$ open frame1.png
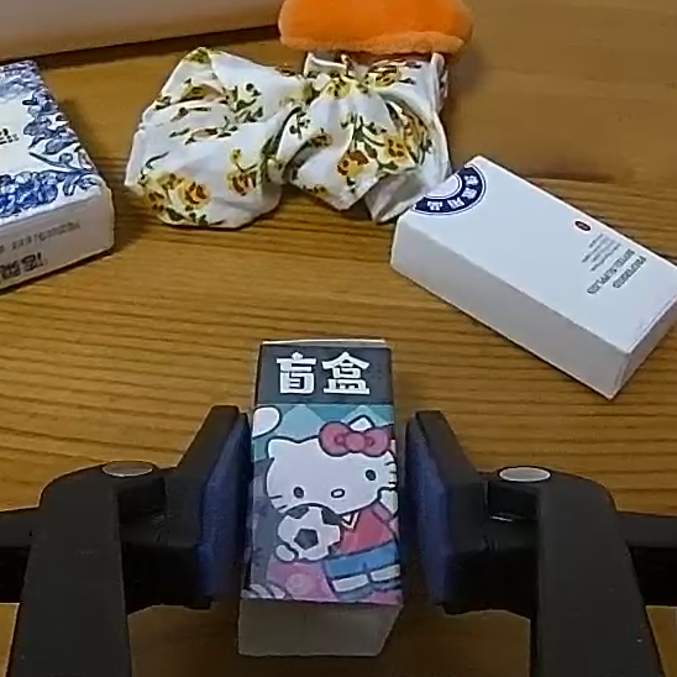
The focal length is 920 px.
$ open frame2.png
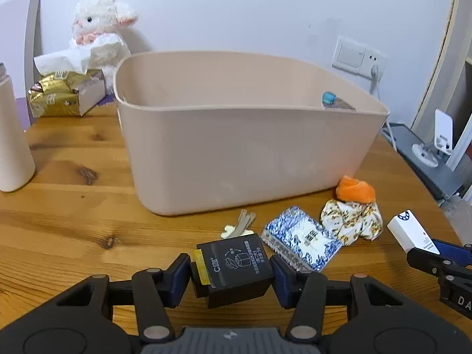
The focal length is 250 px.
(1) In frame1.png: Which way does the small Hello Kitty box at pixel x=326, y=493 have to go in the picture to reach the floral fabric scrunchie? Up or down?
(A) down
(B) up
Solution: (B)
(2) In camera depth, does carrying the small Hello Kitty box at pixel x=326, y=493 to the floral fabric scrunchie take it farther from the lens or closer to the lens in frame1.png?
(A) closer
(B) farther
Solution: (B)
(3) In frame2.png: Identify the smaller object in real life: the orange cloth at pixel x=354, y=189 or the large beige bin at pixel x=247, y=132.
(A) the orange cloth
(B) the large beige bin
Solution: (A)
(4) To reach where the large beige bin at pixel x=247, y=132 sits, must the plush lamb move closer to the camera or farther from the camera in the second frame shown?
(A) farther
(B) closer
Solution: (B)
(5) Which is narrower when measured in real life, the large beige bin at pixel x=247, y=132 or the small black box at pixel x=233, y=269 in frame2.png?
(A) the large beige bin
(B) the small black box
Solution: (B)
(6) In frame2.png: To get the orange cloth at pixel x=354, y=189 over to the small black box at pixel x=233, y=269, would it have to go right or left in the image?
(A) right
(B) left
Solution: (B)
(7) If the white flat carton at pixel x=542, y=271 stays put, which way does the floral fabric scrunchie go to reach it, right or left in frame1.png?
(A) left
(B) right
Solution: (B)
